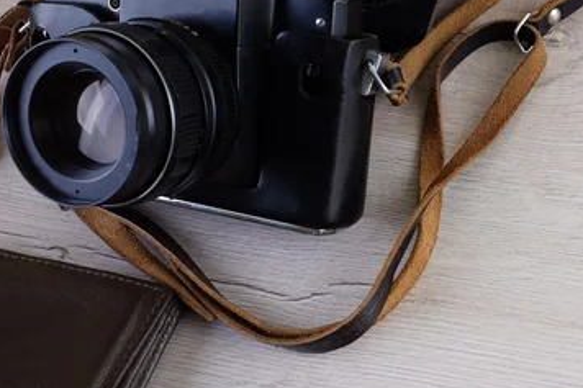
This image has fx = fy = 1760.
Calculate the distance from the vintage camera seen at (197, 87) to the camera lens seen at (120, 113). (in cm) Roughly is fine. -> 3 centimetres.
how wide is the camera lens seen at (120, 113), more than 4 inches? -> Nope.
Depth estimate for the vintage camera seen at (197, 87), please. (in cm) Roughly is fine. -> 60 centimetres.
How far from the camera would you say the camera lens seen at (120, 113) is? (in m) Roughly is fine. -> 0.60 metres.
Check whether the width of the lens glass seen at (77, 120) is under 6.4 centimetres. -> Yep.
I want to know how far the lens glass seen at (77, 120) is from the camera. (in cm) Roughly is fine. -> 61 centimetres.
